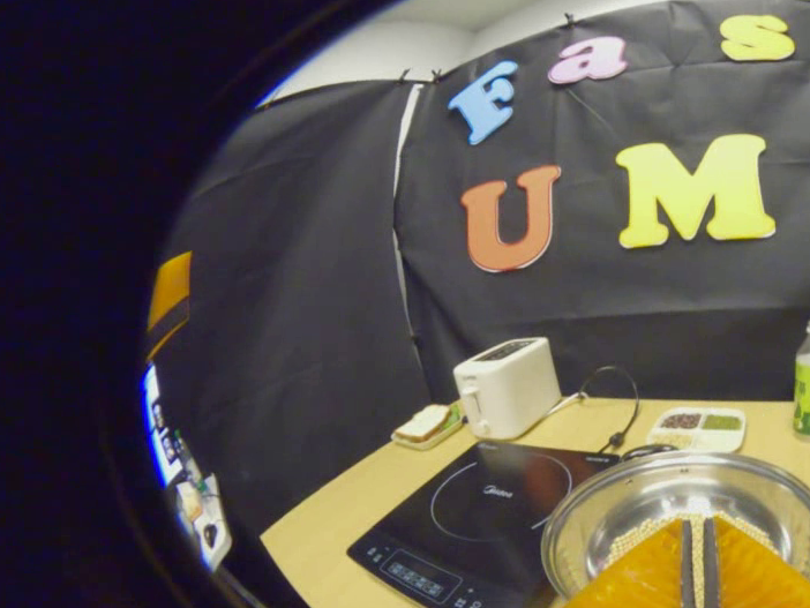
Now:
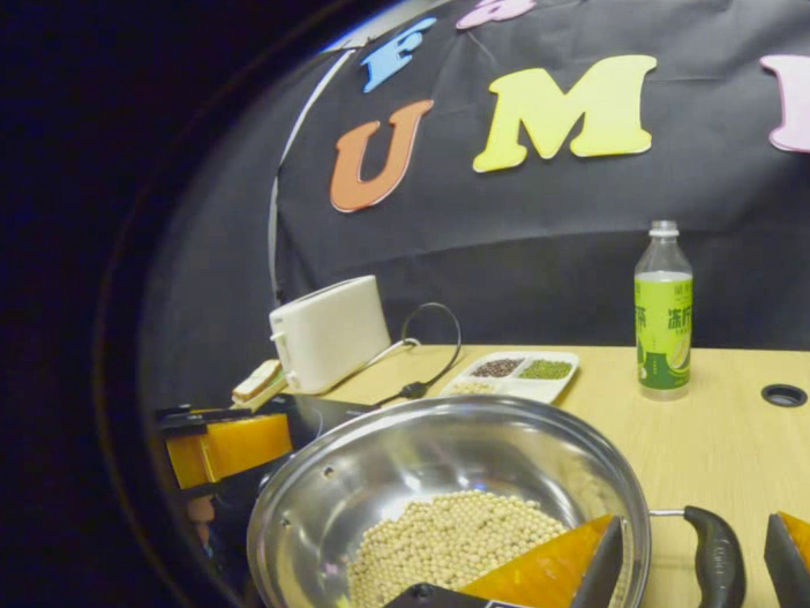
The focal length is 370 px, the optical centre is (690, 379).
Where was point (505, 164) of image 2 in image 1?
[651, 242]
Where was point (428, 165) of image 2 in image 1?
[570, 234]
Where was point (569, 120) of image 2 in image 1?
[701, 202]
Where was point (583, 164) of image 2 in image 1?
[719, 245]
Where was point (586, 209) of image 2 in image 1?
[728, 286]
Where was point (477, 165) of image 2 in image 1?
[623, 241]
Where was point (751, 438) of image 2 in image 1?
out of view
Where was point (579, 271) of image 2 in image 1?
[726, 338]
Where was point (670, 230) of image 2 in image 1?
out of view
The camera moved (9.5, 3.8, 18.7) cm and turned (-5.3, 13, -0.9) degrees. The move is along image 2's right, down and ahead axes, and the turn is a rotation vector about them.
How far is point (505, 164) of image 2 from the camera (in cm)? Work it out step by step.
In image 1: (651, 242)
Lens distortion: too large to triangulate
Depth by eye: about 52.9 cm
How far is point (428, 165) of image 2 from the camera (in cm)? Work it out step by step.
In image 1: (570, 234)
Lens distortion: too large to triangulate
Depth by eye: about 49.1 cm
